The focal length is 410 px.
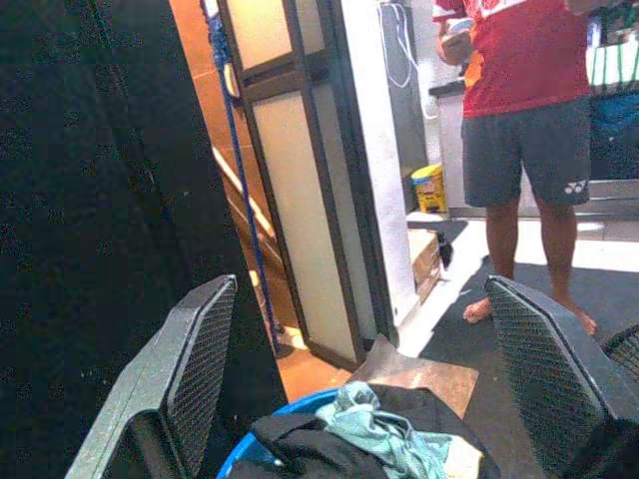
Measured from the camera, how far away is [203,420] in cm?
8.7

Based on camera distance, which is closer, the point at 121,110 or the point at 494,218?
the point at 121,110

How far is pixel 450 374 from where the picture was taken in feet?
3.981

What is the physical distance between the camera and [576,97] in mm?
1093

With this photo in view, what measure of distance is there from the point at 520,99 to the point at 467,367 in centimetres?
79.6

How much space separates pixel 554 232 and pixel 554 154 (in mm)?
269

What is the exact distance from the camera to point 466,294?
5.136 feet

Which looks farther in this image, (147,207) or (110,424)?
(147,207)

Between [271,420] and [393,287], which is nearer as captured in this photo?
[271,420]

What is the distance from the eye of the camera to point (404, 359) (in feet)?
4.307

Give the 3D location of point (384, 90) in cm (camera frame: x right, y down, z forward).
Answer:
(19.8, -44.8, 125.9)

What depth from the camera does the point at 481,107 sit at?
3.913 feet

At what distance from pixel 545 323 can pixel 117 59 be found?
454mm

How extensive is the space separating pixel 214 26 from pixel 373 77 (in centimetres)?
51.6

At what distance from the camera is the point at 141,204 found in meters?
0.442

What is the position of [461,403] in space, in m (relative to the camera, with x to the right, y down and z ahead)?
(0.385, 0.466, 1.106)

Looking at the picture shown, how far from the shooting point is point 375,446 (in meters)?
0.369
